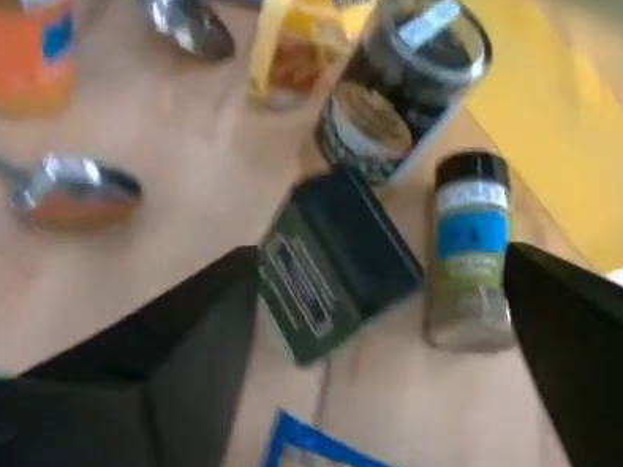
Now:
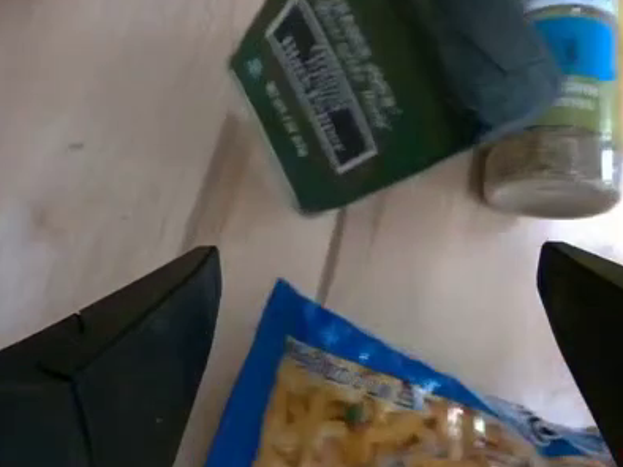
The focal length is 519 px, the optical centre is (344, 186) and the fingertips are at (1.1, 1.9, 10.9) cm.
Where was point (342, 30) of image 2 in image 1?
[303, 256]
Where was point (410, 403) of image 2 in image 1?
out of view
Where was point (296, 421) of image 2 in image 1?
out of view
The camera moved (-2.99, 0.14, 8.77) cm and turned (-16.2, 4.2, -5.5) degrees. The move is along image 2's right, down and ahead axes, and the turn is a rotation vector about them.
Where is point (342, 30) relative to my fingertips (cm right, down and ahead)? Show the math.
Match in image 1: (303, 256)
Lens distortion: small
Without the rotation = (303, 256) rotated by (16.2, -4.2, 5.5) degrees = (265, 102)
Parallax in x = 265 - 342 = -77 px
Pixels from centre = 265 - 344 = -79 px
Depth = (focal length × move right - pixels from centre × move ahead) / parallax = (519 × (-2.99) - (-79) × 8.77) / (-77) = (-1551.81 - (-692.83)) / (-77) = -858.98 / (-77) = 11.2 cm
Right of the camera = (x - centre x) × depth / focal length = (342 - 344) × 11.2 / 519 = 0.0 cm
Down from the camera = (y - centre y) × depth / focal length = (30 - 186) × 11.2 / 519 = -3.4 cm
From the fingertips = (right, down, depth) - fingertips = (0.0, -3.4, 11.2) - (1.1, 1.9, 10.9) = (-1.1, -5.3, 0.3) cm
Is that point where the fingertips would close? no
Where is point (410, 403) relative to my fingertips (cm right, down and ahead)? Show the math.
Match in image 1: out of view, so can't triangulate
Depth by eye ≈ 11.3 cm
Right of the camera = (x - centre x) × depth / focal length = (410 - 344) × 11.3 / 519 = 1.4 cm
Down from the camera = (y - centre y) × depth / focal length = (403 - 186) × 11.3 / 519 = 4.7 cm
From the fingertips = (right, down, depth) - fingertips = (1.4, 4.7, 11.3) - (1.1, 1.9, 10.9) = (0.3, 2.8, 0.4) cm
Is that point where the fingertips would close? no
